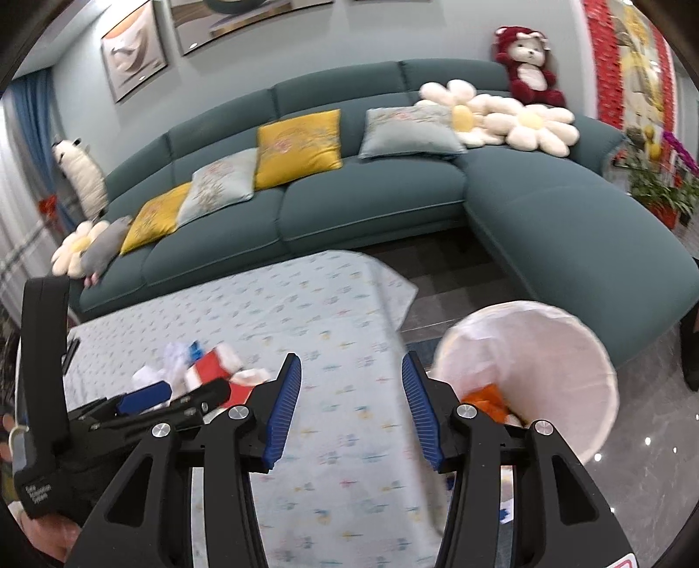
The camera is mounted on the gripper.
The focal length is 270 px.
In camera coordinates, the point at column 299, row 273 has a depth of 20 inches.
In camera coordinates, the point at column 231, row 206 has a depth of 40 inches.
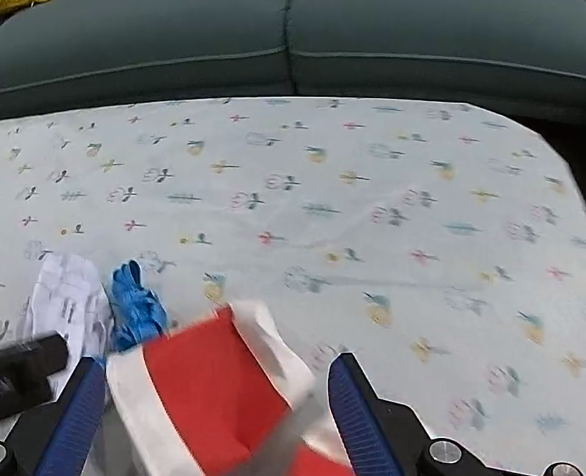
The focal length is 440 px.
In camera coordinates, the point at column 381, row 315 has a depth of 10 inches.
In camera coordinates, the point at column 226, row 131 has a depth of 14 inches.
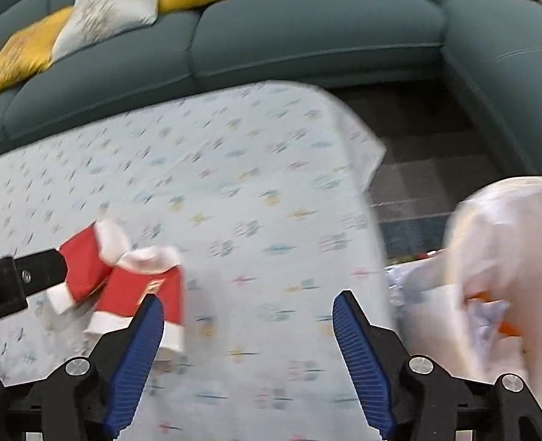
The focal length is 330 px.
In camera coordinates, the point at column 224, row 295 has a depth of 10 inches.
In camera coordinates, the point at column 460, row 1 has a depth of 27 inches.
